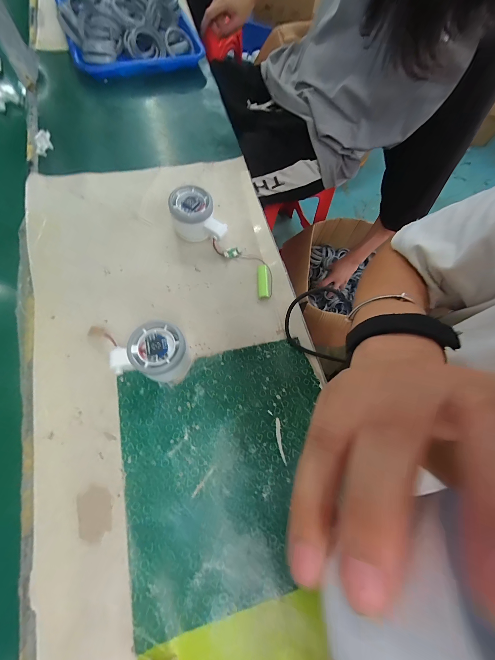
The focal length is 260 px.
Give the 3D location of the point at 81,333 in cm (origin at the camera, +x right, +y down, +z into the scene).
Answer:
(-20.5, 0.5, 31.6)

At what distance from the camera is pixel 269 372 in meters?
0.32

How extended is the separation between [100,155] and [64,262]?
281mm

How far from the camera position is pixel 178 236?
15.00 inches

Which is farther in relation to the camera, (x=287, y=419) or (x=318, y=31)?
(x=318, y=31)

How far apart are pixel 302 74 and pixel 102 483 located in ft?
3.16

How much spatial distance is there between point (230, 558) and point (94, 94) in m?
0.77

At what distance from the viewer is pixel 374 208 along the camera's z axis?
5.032 feet

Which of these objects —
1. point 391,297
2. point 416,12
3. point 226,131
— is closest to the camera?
point 391,297

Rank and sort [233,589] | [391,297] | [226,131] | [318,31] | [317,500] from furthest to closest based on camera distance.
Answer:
[318,31] → [226,131] → [233,589] → [391,297] → [317,500]

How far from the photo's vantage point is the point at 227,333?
335mm

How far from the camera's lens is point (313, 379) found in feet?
1.05

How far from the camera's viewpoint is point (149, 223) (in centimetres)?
38.9

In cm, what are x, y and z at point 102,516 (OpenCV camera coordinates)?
(-14.4, 18.5, 25.4)

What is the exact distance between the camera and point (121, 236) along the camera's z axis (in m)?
0.38

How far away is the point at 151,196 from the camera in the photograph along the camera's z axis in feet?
1.33

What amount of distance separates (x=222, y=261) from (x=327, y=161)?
1.878 ft

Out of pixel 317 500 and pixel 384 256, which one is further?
pixel 384 256

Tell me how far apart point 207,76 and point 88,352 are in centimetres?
63.3

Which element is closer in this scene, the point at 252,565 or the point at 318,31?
the point at 252,565

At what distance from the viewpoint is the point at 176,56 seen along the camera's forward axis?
521 mm

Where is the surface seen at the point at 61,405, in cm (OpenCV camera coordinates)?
(-20.7, 8.4, 28.6)

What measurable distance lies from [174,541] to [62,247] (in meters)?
0.39
